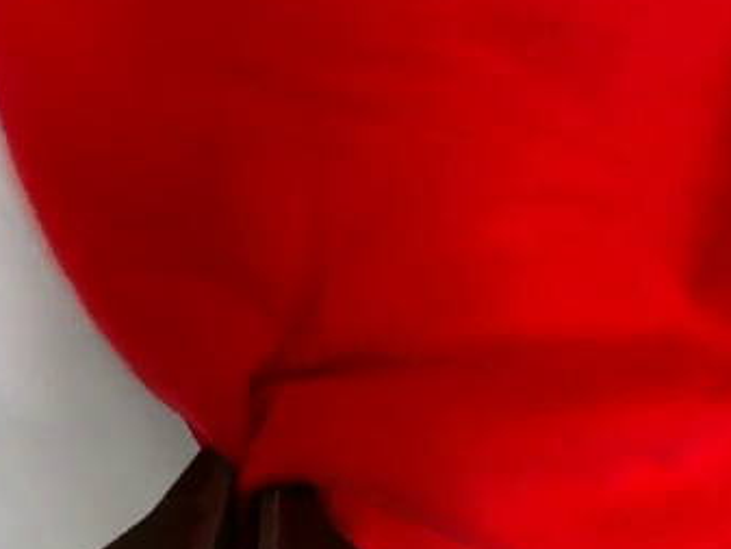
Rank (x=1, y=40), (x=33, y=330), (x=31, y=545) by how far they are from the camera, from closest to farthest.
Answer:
(x=1, y=40)
(x=33, y=330)
(x=31, y=545)

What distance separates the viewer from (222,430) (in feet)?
0.454

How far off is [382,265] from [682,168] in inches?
1.76

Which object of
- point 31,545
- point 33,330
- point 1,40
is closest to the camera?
point 1,40

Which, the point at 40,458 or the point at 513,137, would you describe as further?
the point at 40,458

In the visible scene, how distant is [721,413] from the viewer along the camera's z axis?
141mm

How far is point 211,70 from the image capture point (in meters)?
0.119

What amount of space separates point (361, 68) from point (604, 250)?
0.045 meters

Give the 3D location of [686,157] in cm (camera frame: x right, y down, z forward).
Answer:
(4.5, -1.6, 12.8)

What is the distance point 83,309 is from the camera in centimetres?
13.3

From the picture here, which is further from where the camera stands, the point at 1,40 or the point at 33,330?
the point at 33,330

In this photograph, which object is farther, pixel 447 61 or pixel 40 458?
pixel 40 458

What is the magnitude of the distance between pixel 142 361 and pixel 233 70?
1.89 inches

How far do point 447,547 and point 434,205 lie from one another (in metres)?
0.064

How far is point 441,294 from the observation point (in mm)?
132

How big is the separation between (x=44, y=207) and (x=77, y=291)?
0.048 feet

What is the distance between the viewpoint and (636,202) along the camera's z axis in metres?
0.130

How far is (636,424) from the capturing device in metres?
0.140

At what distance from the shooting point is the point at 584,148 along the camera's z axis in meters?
0.126

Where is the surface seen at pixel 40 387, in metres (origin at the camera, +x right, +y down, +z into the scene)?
(-0.056, 0.019, 0.140)

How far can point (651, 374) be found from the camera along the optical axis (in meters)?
0.139

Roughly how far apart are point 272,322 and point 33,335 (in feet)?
0.132

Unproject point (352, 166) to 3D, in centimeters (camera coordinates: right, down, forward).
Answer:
(-0.2, -1.5, 12.6)
